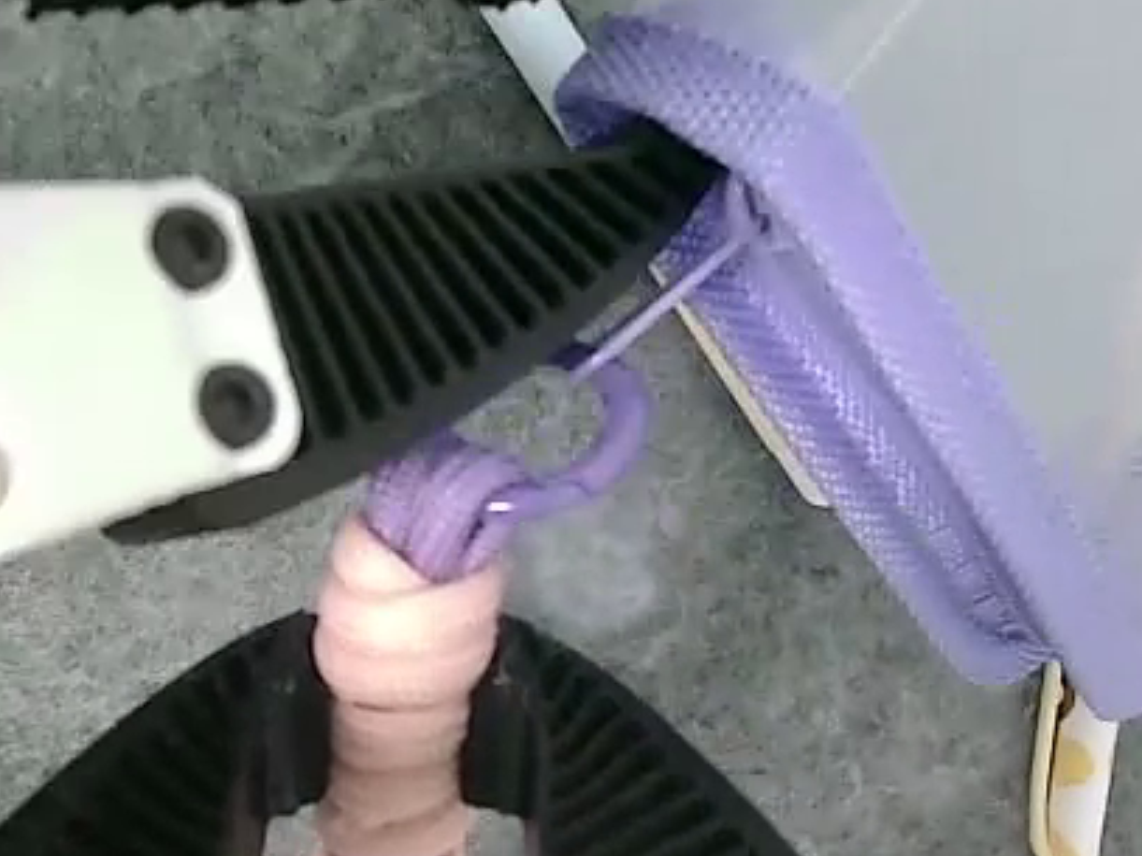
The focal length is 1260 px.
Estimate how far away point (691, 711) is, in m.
0.26
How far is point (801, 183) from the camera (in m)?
0.12
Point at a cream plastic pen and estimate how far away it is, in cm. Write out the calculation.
Pixel: (1073, 745)
Opposite edges: (1031, 798), (1106, 807)
Apparent size = sqrt((1106 - 1031)^2 + (807 - 798)^2) = 76 px
True size: about 1.6 cm
Depth = focal length * true size / apparent size = 1260 * 1.6 / 76 = 26.5 cm
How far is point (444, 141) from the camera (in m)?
0.23
